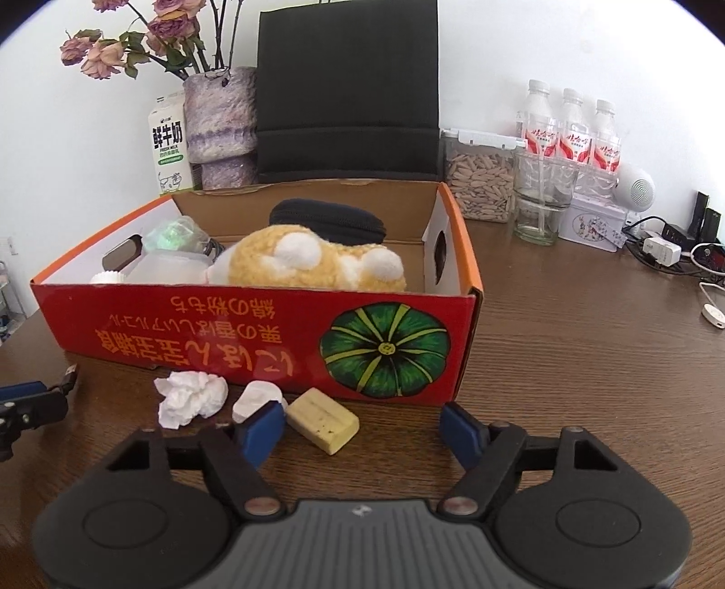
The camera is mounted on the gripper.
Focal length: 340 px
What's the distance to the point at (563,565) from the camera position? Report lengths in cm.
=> 3.5
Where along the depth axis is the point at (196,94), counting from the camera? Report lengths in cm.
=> 35.4
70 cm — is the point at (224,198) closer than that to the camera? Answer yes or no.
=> yes
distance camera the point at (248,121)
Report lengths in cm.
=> 40.5
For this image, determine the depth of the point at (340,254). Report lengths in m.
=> 0.172
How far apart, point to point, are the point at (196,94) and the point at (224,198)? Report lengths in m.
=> 0.206
